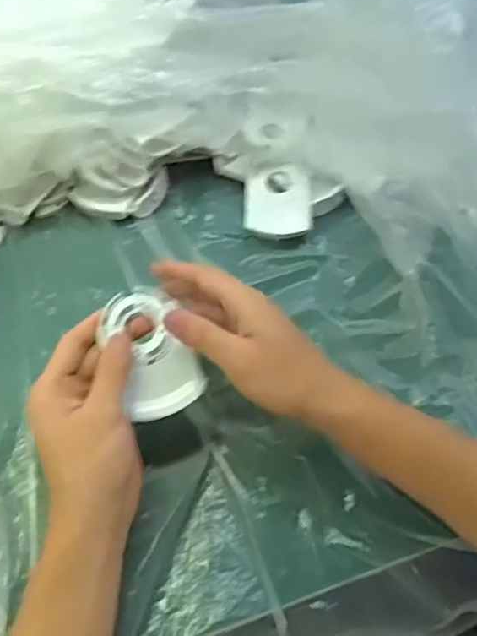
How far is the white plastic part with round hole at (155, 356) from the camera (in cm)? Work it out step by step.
Endpoints: (127, 294), (174, 415)
Real size ≈ 8.8 cm
Size in the image = √((174 - 127)² + (415 - 294)²) = 130 px
Focal length ≈ 570 px
Distance = focal length × real size / size in the image = 570 × 8.8 / 130 = 38.6 cm
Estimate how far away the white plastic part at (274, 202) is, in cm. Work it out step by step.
Endpoints: (279, 166), (279, 240)
Real size ≈ 6.8 cm
Size in the image = 240 - 166 = 74 px
Distance = focal length × real size / size in the image = 570 × 6.8 / 74 = 52.4 cm
